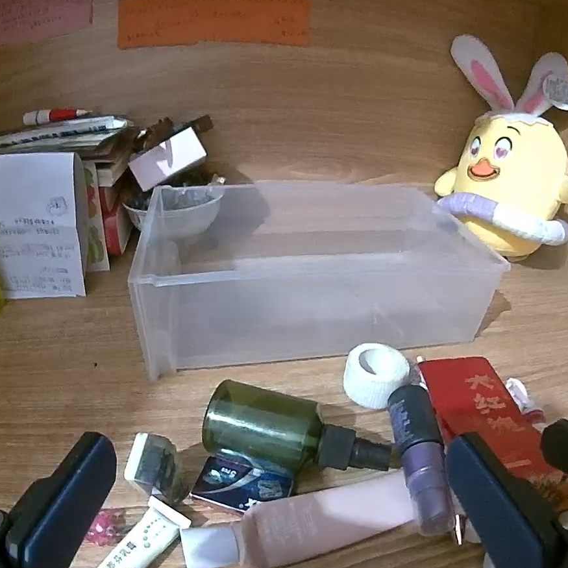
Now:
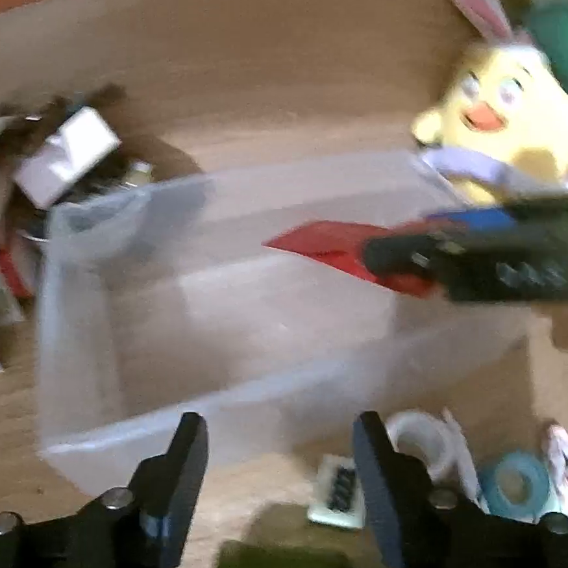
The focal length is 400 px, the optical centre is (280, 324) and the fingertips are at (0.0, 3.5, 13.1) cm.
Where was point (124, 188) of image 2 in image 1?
[206, 186]
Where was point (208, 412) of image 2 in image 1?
[247, 280]
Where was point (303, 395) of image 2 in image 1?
[319, 293]
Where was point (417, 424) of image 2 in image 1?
[387, 352]
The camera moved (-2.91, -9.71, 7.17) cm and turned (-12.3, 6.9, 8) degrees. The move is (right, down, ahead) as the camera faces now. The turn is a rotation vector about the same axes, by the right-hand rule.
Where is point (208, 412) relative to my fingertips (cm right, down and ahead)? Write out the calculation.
Same point in image 1: (247, 280)
Lens distortion: small
Corrected for the turn = (247, 280) rotated by (12.3, -6.9, -8) degrees = (182, 197)
Parallax in y = 197 - 412 = -215 px
Pixels from centre = 197 - 324 = -127 px
Depth = (focal length * move down - pixels from centre * move ahead) / parallax = (400 * (-9.71) - (-127) * 7.17) / (-215) = (-3884 - (-910.59)) / (-215) = -2973.41 / (-215) = 13.8 cm
Right of the camera = (x - centre x) * depth / focal length = (208 - 280) * 13.8 / 400 = -2.5 cm
Down from the camera = (y - centre y) * depth / focal length = (412 - 324) * 13.8 / 400 = 3.0 cm
From the fingertips = (right, down, depth) - fingertips = (-2.5, 3.0, 13.8) - (0.0, 3.5, 13.1) = (-2.5, -0.5, 0.7) cm
If I closed now, would that point be between the fingertips? maybe
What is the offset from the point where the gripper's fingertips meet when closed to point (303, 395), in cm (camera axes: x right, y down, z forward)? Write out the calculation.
Same point in image 1: (319, 293)
Lens distortion: small
Corrected for the turn = (319, 293) rotated by (12.3, -6.9, -8) degrees = (260, 202)
Parallax in y = 202 - 395 = -193 px
Pixels from centre = 202 - 324 = -122 px
Depth = (focal length * move down - pixels from centre * move ahead) / parallax = (400 * (-9.71) - (-122) * 7.17) / (-193) = (-3884 - (-874.74)) / (-193) = -3009.26 / (-193) = 15.6 cm
Right of the camera = (x - centre x) * depth / focal length = (303 - 280) * 15.6 / 400 = 0.9 cm
Down from the camera = (y - centre y) * depth / focal length = (395 - 324) * 15.6 / 400 = 2.8 cm
From the fingertips = (right, down, depth) - fingertips = (0.9, 2.8, 15.6) - (0.0, 3.5, 13.1) = (0.9, -0.7, 2.5) cm
If I closed now, would that point be between the fingertips? no
